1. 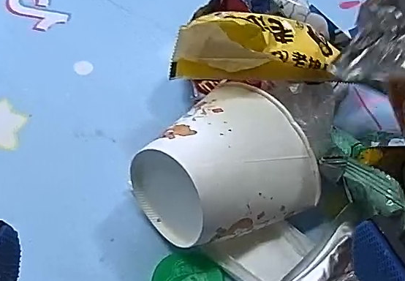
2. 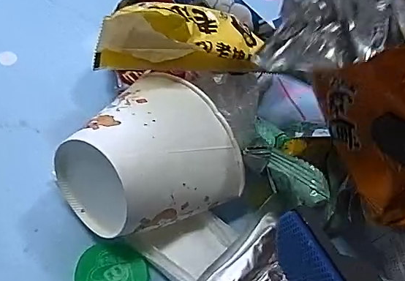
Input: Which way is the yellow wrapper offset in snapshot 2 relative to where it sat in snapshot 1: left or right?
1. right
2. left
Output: 2
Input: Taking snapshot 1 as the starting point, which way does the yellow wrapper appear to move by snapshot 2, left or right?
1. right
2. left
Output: 2
